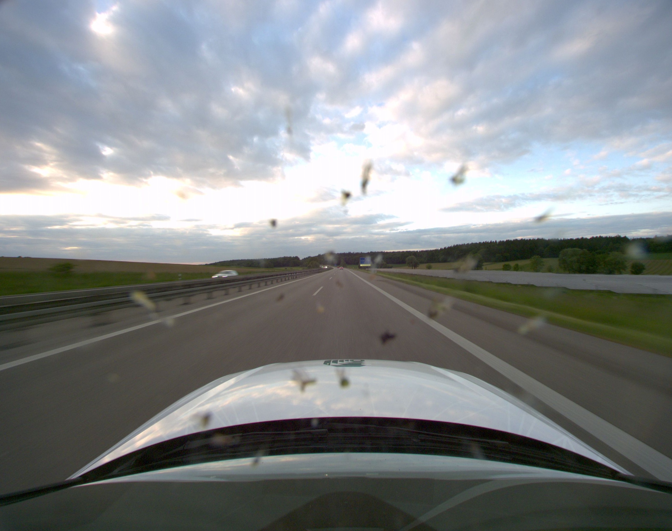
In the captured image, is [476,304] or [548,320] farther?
[476,304]

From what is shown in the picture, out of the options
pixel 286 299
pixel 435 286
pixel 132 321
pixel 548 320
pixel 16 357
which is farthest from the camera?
pixel 435 286

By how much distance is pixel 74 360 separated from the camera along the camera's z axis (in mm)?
4260

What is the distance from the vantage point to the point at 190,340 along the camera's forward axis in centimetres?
530

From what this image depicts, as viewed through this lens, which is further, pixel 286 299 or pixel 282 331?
pixel 286 299

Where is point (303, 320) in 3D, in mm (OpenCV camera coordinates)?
(-1068, 1574, 7152)

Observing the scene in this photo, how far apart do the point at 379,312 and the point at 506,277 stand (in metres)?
84.8

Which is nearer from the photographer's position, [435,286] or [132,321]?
[132,321]

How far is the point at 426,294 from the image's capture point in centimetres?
1261

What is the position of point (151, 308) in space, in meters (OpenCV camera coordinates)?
(-7.99, 1.84, 10.61)

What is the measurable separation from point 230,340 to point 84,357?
7.58 ft

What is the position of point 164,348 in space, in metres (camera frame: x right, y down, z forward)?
(-3.38, 1.60, 4.82)

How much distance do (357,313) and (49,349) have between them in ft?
22.8

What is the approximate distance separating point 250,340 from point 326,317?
8.58ft

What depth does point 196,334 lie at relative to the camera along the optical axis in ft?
19.1

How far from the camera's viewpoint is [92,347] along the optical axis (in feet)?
16.4

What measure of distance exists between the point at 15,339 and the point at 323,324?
24.0 feet

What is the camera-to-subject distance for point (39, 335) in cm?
626

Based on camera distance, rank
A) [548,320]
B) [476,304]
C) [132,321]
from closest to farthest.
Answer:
[548,320], [132,321], [476,304]

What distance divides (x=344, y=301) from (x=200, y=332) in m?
5.81

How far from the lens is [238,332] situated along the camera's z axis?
585 cm

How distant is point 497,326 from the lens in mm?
6050

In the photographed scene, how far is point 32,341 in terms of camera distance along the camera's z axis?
18.7 feet
